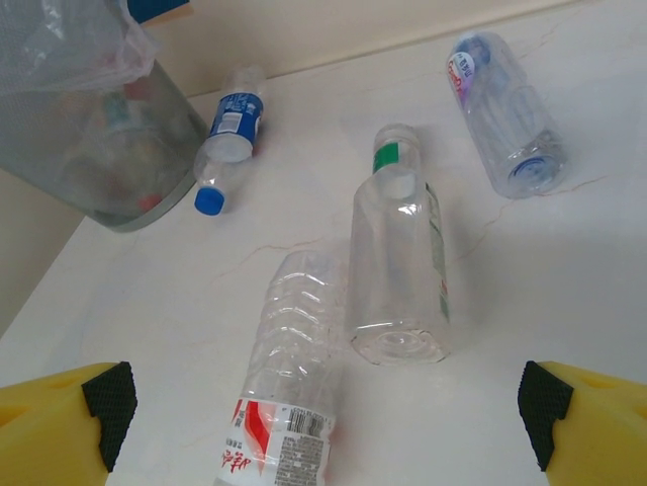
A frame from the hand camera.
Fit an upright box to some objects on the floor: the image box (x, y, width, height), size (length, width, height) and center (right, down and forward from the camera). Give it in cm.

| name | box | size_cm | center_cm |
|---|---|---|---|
| clear plastic bottle | [346, 125, 103, 239] | [19.7, 5.7, 6.6] | [6.1, -1.1, 30.0] |
| clear plastic bottle | [448, 32, 118, 166] | [15.8, 5.2, 5.3] | [14.4, -10.9, 32.8] |
| plastic bottle blue cap | [511, 157, 37, 23] | [2.4, 0.5, 3.6] | [15.1, -4.6, 29.0] |

